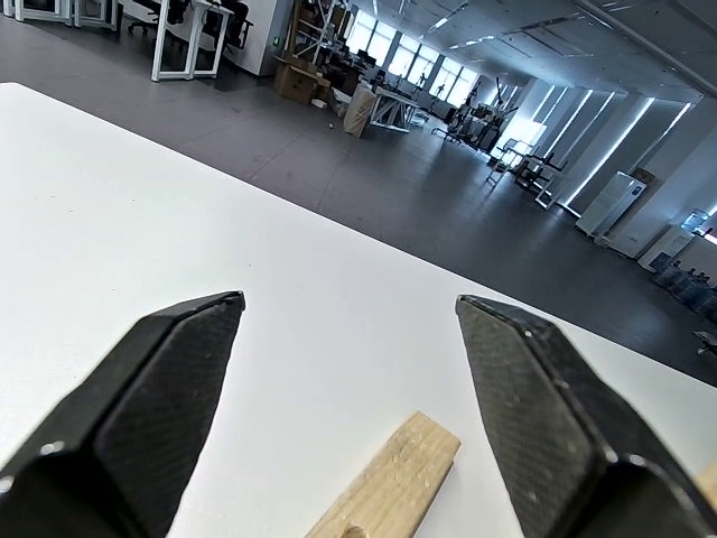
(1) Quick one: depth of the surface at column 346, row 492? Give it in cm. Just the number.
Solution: 16.0
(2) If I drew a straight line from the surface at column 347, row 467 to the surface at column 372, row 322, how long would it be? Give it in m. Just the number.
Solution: 0.133
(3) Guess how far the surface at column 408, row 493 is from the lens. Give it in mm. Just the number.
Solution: 171
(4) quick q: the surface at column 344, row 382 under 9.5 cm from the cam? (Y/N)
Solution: N
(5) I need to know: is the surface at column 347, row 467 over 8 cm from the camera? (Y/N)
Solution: Y
